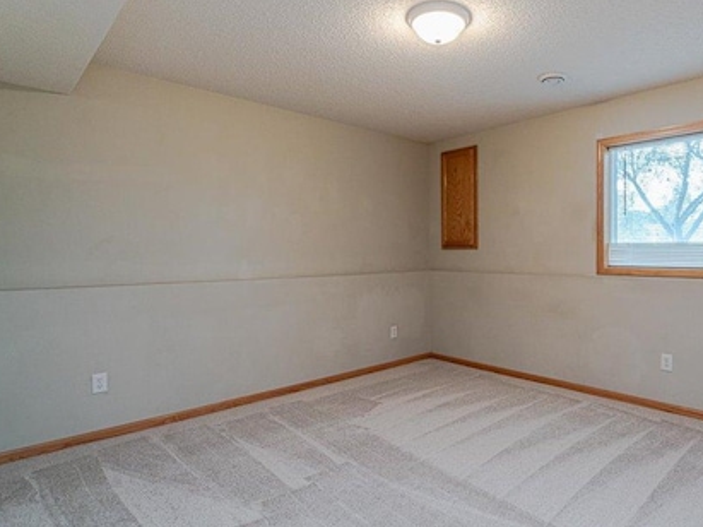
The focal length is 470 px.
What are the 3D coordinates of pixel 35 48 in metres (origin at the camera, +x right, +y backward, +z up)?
(-1.54, -2.60, 1.08)

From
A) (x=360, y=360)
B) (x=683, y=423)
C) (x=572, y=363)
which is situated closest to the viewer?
(x=683, y=423)

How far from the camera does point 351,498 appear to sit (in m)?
2.31

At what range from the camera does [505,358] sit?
4.36m

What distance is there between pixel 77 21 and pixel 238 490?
2.33 metres

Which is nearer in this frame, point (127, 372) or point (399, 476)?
point (399, 476)

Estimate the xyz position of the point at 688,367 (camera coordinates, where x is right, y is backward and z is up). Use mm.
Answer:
(2415, -3019, -744)

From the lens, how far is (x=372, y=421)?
331 centimetres

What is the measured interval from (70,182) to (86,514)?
1.95m

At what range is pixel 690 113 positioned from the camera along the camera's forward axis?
9.78ft

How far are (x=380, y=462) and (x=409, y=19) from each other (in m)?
2.40

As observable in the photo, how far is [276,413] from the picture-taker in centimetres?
361

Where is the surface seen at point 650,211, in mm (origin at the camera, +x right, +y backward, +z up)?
(2354, -3329, 409)

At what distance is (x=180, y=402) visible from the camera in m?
3.61

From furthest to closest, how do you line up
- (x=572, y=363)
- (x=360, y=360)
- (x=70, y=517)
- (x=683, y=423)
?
1. (x=360, y=360)
2. (x=572, y=363)
3. (x=683, y=423)
4. (x=70, y=517)

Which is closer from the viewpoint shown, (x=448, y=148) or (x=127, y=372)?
(x=127, y=372)

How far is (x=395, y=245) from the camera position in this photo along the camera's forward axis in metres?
4.98

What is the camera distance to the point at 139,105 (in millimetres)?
3473

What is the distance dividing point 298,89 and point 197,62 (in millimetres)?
732

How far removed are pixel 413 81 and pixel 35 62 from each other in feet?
7.19

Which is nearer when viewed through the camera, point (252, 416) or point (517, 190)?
point (252, 416)

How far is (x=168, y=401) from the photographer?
3.57m

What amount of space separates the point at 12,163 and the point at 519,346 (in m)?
3.96
